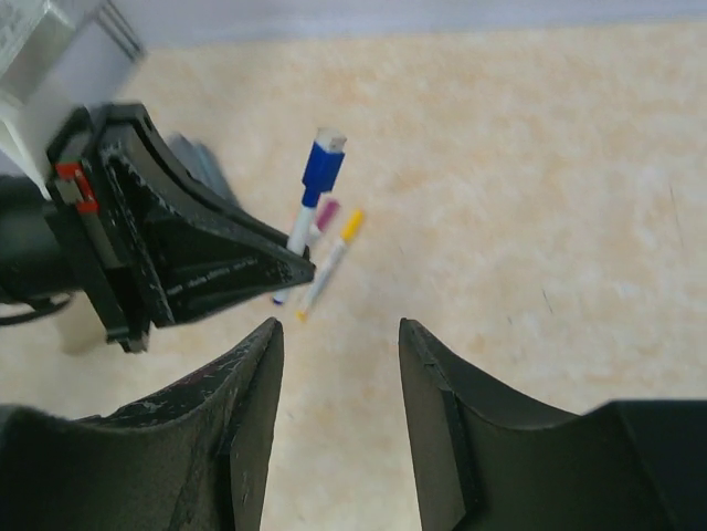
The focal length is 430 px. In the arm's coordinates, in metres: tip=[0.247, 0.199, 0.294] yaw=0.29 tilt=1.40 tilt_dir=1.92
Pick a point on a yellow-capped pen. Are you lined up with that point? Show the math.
Yellow-capped pen: at (333, 260)
Where the gripper would land, going straight down: (438, 442)
Gap right in the image ≈ -0.096 m
Gap up in the image ≈ 0.190 m
Image right, in the arm's axes = (cos(yaw), sin(yaw)) = (cos(0.29), sin(0.29)) = (0.958, 0.286)
Image up, in the arm's axes = (-sin(yaw), cos(yaw)) = (-0.286, 0.958)
Move = gap right · image right + gap up · image up = -0.096 · (0.958, 0.286) + 0.190 · (-0.286, 0.958) = (-0.146, 0.155) m
New position = tip + move = (0.247, 0.199) + (-0.146, 0.155) = (0.101, 0.354) m
Distance to move = √((-0.146)² + 0.155²) = 0.213 m
Lined up (within 0.02 m)? 0.213 ≥ 0.02, so no
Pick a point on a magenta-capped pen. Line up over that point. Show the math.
Magenta-capped pen: at (326, 214)
Where the gripper would land, going straight down: (438, 442)
Gap right in the image ≈ -0.103 m
Gap up in the image ≈ 0.252 m
Image right, in the arm's axes = (cos(yaw), sin(yaw)) = (cos(0.29), sin(0.29)) = (0.958, 0.286)
Image up, in the arm's axes = (-sin(yaw), cos(yaw)) = (-0.286, 0.958)
Move = gap right · image right + gap up · image up = -0.103 · (0.958, 0.286) + 0.252 · (-0.286, 0.958) = (-0.171, 0.212) m
New position = tip + move = (0.247, 0.199) + (-0.171, 0.212) = (0.076, 0.411) m
Distance to move = √((-0.171)² + 0.212²) = 0.272 m
Lined up before the move (within 0.02 m)? 0.272 ≥ 0.02, so no
